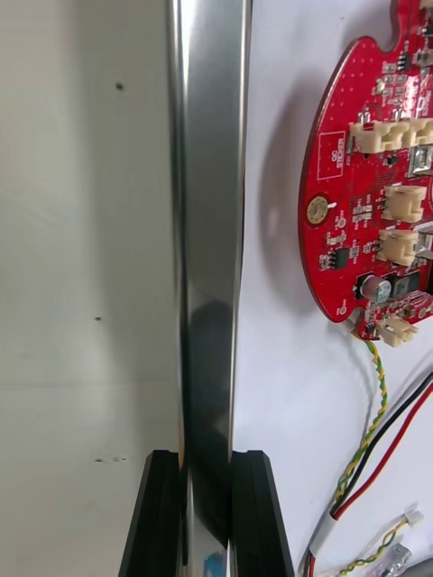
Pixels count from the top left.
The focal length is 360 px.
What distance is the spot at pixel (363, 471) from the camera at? Maybe 17.3 centimeters.
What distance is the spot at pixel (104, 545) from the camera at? Maybe 14.9 centimeters.
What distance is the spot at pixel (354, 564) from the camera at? Maybe 20.5 centimeters.
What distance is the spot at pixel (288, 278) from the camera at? Maybe 11.8 centimeters.
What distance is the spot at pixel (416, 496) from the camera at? Maybe 19.3 centimeters.
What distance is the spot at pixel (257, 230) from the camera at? Maybe 10.9 centimeters.
